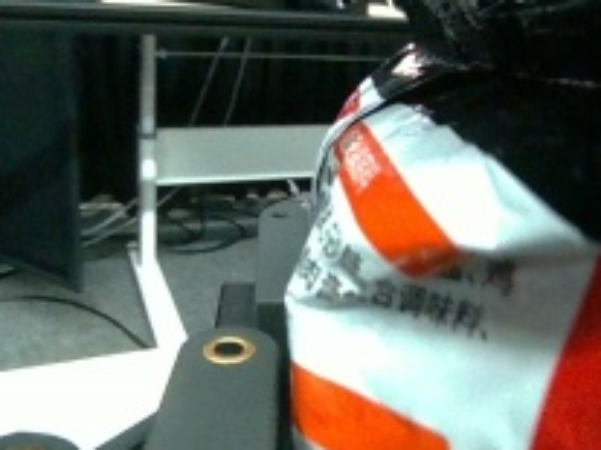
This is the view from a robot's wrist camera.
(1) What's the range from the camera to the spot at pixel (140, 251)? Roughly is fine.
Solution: 1.64 m.
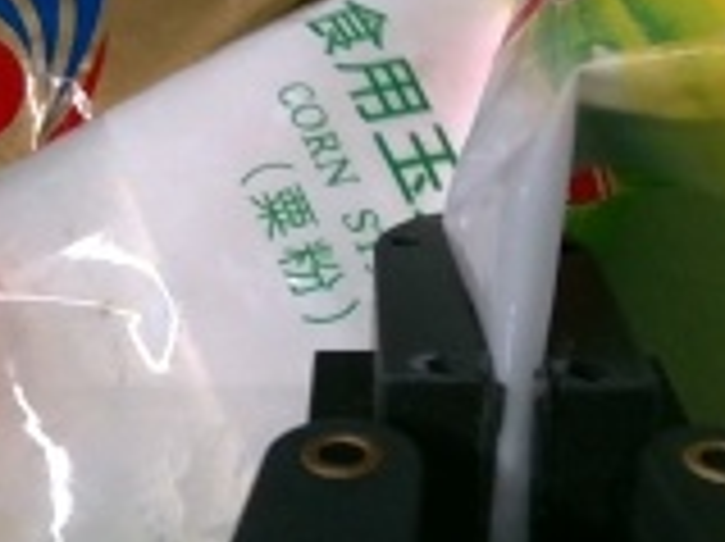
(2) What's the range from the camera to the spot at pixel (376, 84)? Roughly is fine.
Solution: 0.14 m.
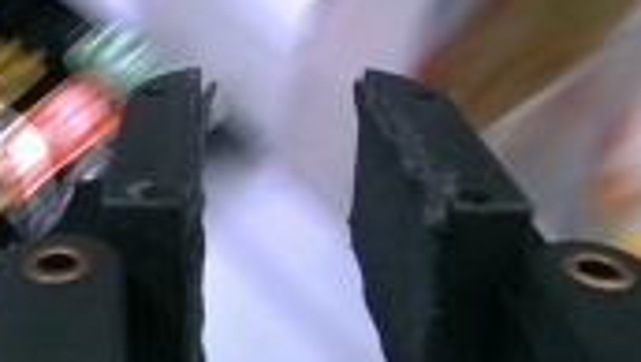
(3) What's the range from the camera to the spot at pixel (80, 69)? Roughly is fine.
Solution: 0.20 m.
